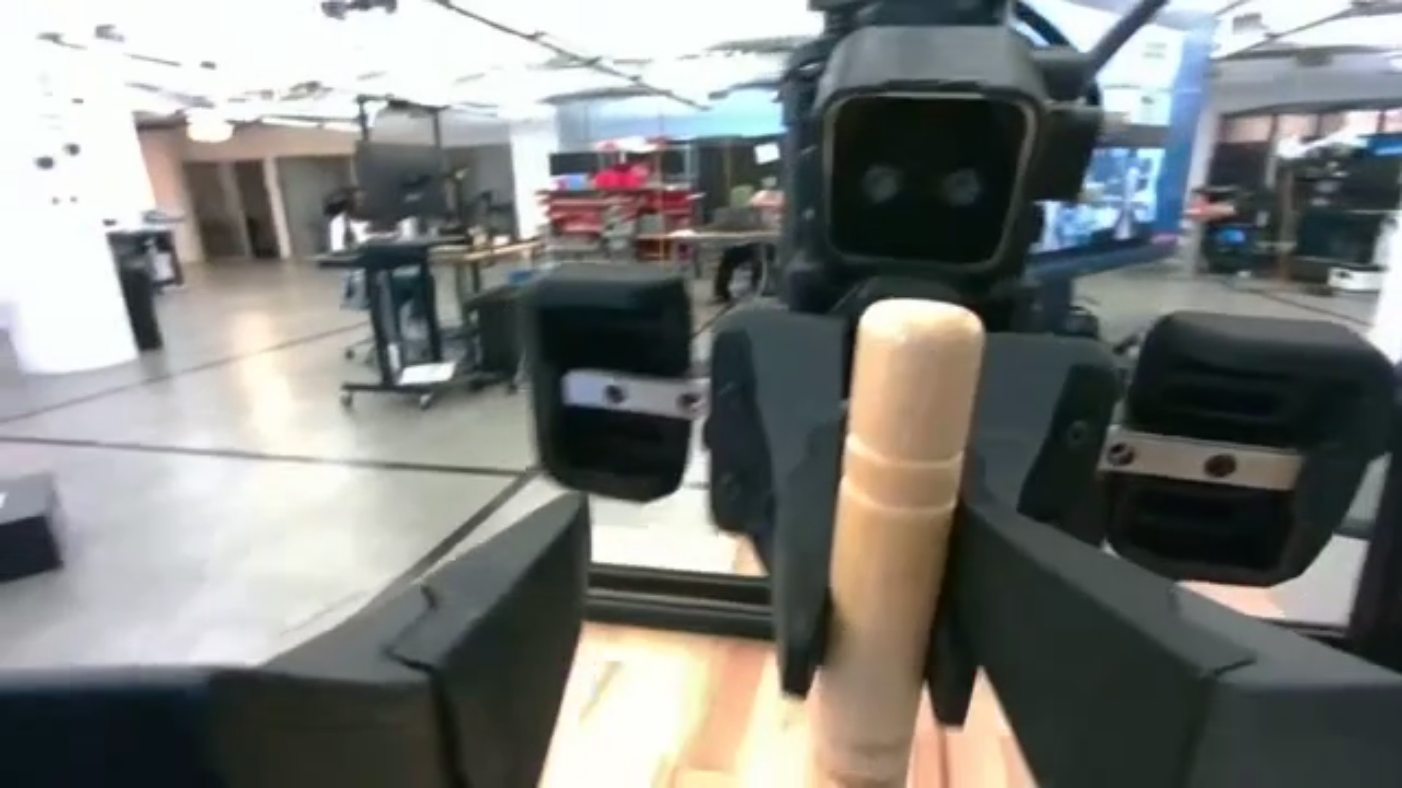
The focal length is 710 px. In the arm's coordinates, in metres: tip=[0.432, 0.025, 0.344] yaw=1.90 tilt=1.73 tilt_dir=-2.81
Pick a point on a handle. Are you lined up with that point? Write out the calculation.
Handle: pixel (903, 526)
Spot straight below the gripper: (771, 616)
Error right in the picture ≈ 0.018 m
Error up in the picture ≈ -0.009 m, after correcting for the viewing angle (in raw pixels, the point is above the landing spot)
Picture right, in the arm's axes = (cos(yaw), sin(yaw)) = (cos(1.90), sin(1.90)) = (-0.323, 0.946)
Picture up, in the arm's axes = (-sin(yaw), cos(yaw)) = (-0.946, -0.323)
Move = error right × picture right + error up × picture up = 0.018 × (-0.323, 0.946) + (-0.009) × (-0.946, -0.323) = (0.003, 0.020) m
Target = tip + move = (0.432, 0.025) + (0.003, 0.020) = (0.435, 0.045) m
Distance to move = √(0.003² + 0.020²) = 0.02022 m
Lined up (within 0.02 m)? 0.02022 ≥ 0.02, so no
